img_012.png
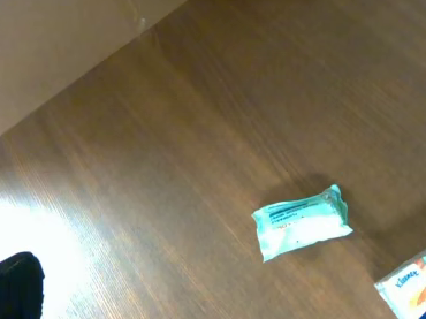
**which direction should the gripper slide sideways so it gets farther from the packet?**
left

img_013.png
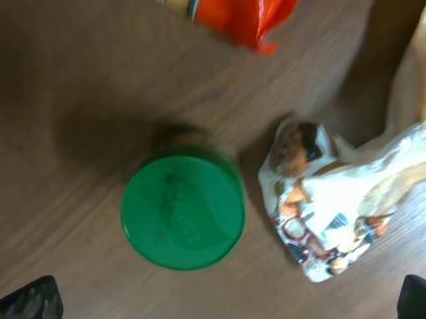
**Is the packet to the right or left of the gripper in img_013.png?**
right

